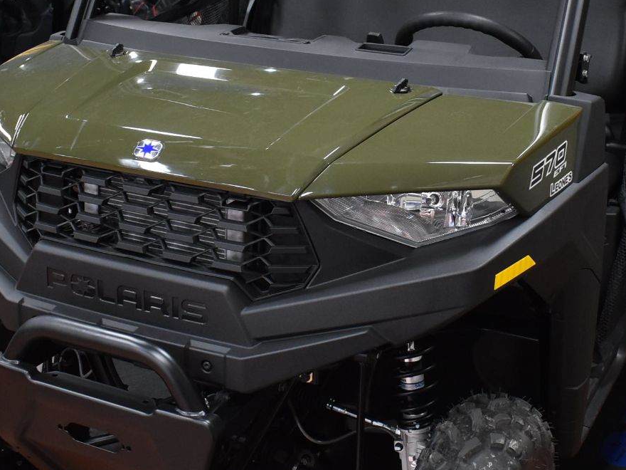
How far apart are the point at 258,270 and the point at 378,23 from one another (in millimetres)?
1395

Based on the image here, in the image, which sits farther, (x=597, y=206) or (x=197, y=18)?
(x=197, y=18)

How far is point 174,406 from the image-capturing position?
1836 mm

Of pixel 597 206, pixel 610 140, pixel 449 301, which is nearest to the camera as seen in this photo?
pixel 449 301

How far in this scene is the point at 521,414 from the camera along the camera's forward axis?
6.61ft

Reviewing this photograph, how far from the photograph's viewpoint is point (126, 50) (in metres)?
2.42

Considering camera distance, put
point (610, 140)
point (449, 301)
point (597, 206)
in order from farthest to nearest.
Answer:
1. point (610, 140)
2. point (597, 206)
3. point (449, 301)

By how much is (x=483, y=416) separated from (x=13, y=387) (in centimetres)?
86

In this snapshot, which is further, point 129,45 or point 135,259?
point 129,45

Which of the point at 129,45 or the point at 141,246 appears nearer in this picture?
the point at 141,246

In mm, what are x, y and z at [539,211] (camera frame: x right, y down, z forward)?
(410, -42, 1915)

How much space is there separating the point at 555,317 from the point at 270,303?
0.65 m

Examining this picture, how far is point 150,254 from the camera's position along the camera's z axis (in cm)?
191

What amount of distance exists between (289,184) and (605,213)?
0.86 metres

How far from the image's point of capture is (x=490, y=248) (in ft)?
5.94

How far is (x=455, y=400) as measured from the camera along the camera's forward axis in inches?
95.5

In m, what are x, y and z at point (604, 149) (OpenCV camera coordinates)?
(0.61, -0.18, 2.21)

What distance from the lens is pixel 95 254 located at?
193 centimetres

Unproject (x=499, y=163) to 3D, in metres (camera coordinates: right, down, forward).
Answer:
(0.32, -0.12, 1.79)

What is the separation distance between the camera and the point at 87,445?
6.39ft

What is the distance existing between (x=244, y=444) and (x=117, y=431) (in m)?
0.31

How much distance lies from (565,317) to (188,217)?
2.63ft

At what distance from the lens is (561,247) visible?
1.99 meters
